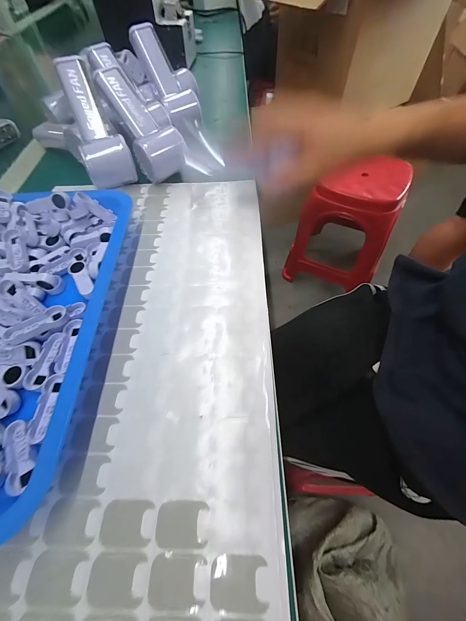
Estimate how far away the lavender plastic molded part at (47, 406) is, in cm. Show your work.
Endpoints: (56, 374), (31, 445)
True size ≈ 5.9 cm
Size in pixels = sqrt((56 - 31)^2 + (445 - 374)^2) = 75 px
Focal length ≈ 250 px
Depth = focal length * true size / size in pixels = 250 * 5.9 / 75 = 19.7 cm
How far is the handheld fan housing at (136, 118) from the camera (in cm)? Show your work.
Endpoints: (114, 66), (171, 176)
True size ≈ 17.0 cm
Size in pixels = sqrt((171 - 114)^2 + (176 - 66)^2) = 124 px
Depth = focal length * true size / size in pixels = 250 * 17.0 / 124 = 34.3 cm
